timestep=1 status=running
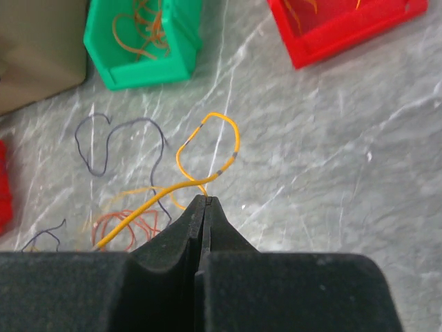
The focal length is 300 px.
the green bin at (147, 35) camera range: 416 millimetres.
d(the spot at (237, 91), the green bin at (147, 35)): 172 millimetres.
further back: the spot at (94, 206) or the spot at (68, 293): The spot at (94, 206).
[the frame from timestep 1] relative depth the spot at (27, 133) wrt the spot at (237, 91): 137 millimetres.
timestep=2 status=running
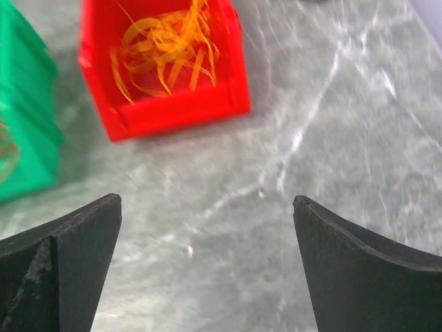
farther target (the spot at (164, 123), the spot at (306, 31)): The spot at (306, 31).
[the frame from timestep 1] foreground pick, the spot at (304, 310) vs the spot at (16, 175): The spot at (304, 310).
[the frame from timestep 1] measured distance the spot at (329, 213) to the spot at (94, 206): 292 millimetres.
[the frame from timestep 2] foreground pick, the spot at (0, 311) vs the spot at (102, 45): The spot at (0, 311).
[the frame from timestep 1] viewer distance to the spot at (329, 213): 279 millimetres.
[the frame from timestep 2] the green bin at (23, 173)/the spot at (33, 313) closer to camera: The spot at (33, 313).
